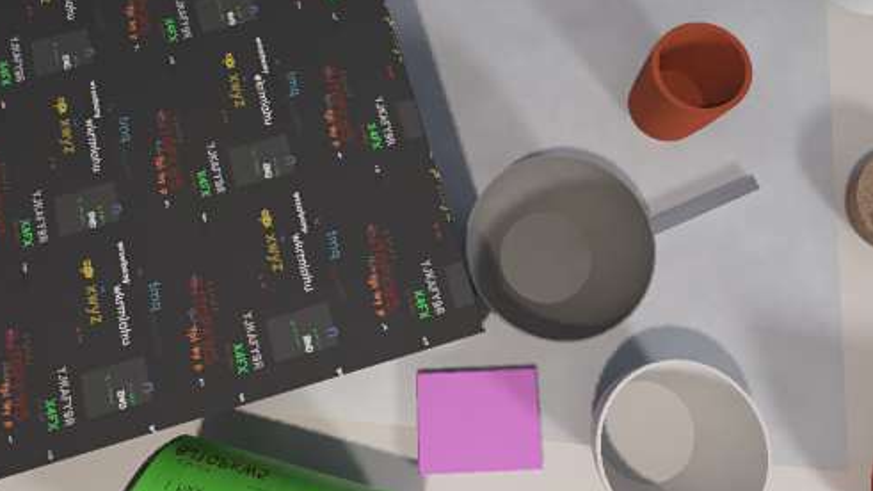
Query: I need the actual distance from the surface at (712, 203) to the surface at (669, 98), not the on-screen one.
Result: 7.0cm
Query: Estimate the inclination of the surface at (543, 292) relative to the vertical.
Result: 89°
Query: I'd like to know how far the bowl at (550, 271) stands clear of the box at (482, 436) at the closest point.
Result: 2.4cm
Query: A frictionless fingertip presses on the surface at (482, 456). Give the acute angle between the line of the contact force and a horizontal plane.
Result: 90°
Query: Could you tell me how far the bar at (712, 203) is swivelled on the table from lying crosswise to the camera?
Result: 23°
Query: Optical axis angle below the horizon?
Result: 81°
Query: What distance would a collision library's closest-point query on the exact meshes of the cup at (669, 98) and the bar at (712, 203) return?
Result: 3.3cm
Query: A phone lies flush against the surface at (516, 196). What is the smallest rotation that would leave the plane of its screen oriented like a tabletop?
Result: 58°
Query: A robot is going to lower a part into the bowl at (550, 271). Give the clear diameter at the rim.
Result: 8.6cm
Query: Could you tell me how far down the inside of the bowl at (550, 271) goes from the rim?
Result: 4.2cm
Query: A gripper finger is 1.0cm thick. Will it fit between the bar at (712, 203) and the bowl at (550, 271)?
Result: yes
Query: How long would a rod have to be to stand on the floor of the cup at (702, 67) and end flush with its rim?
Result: 4.3cm
